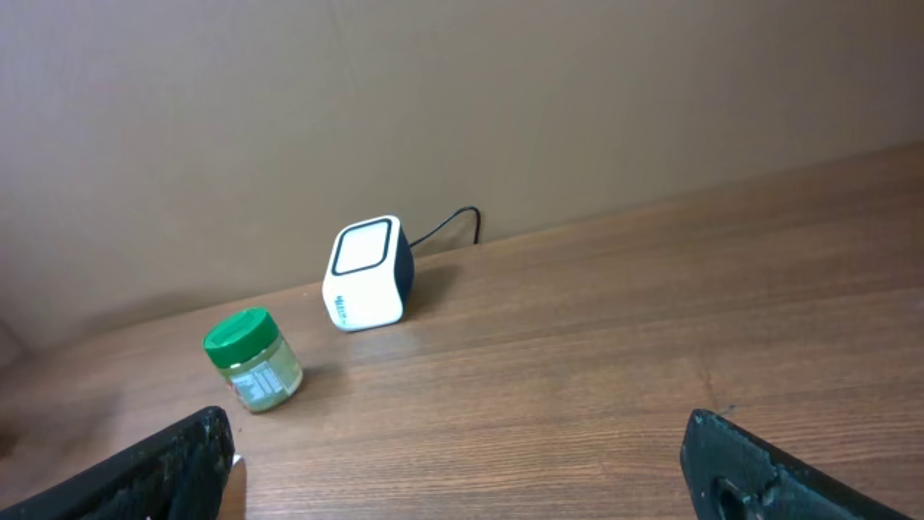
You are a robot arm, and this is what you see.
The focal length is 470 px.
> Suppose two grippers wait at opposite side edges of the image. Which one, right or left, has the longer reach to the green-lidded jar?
Right.
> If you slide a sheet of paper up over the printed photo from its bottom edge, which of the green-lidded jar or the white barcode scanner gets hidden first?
The green-lidded jar.
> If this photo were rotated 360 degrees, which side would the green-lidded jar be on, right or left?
Left.
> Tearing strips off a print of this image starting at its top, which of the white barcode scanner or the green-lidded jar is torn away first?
The white barcode scanner.
